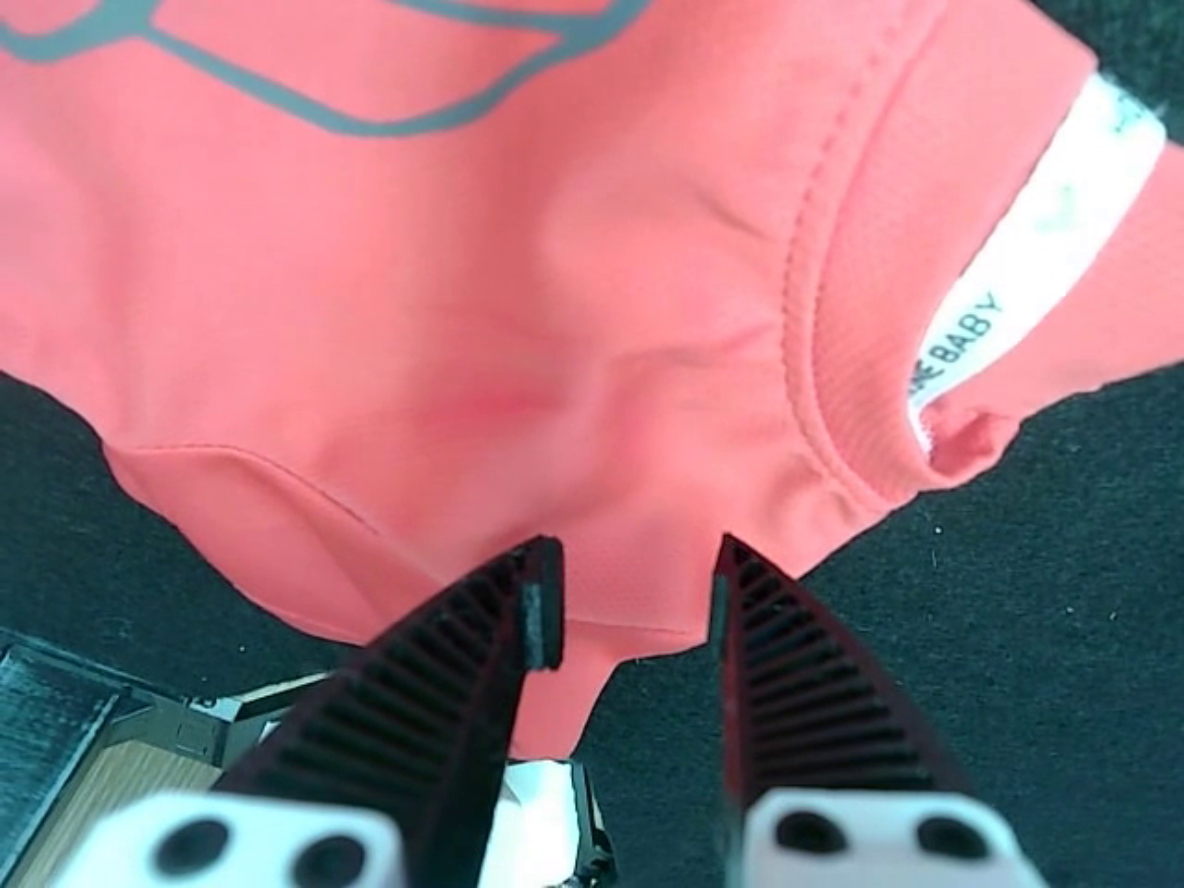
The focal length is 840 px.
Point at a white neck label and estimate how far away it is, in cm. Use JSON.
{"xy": [1053, 224], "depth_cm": 10.3}
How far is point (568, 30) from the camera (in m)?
0.112
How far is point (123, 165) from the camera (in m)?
0.135
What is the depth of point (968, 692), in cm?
21.7
